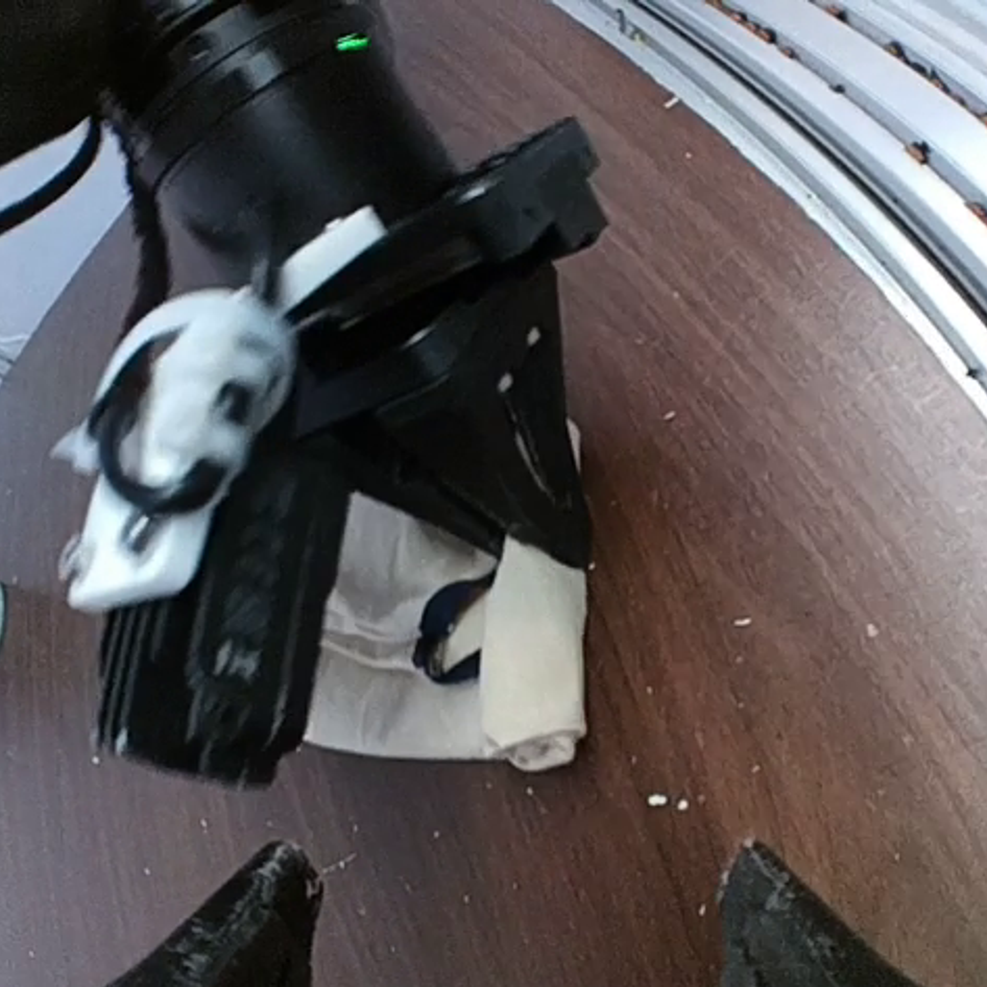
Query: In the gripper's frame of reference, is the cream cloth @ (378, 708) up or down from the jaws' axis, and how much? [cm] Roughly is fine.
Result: down: 6 cm
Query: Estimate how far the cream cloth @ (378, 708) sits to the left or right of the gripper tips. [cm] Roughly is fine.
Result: left: 4 cm
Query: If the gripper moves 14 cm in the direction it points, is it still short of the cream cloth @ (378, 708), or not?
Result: no
